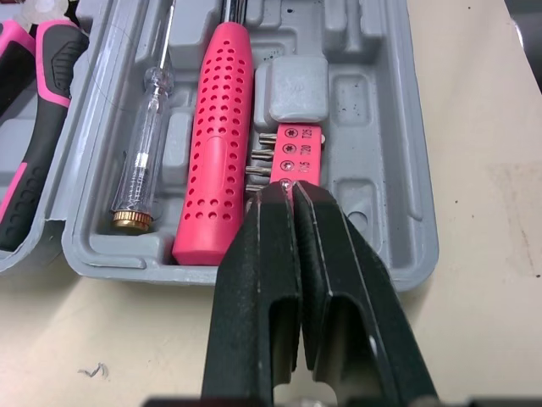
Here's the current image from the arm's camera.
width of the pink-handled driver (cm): 2.1
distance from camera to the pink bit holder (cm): 11.6
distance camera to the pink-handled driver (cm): 11.6
